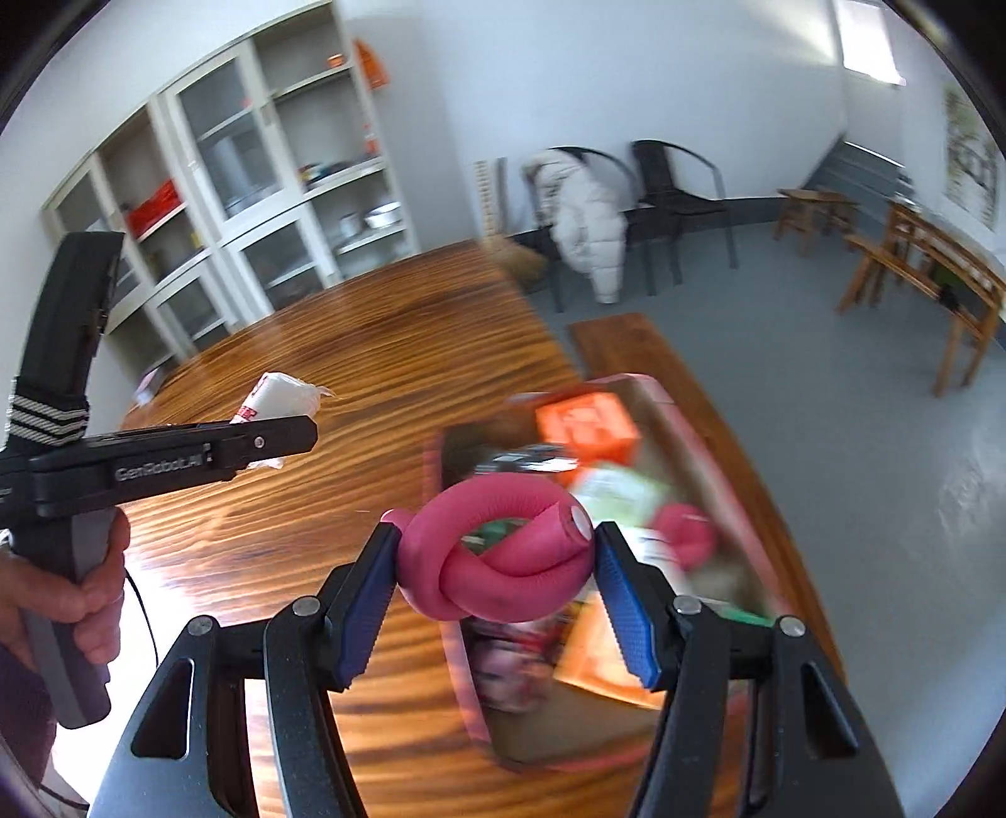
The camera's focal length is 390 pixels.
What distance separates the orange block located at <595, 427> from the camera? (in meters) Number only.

0.275

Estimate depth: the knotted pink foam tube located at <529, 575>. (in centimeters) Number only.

10.5

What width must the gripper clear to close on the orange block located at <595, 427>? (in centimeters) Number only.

7.4

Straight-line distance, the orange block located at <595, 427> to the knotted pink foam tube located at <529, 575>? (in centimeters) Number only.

18.6

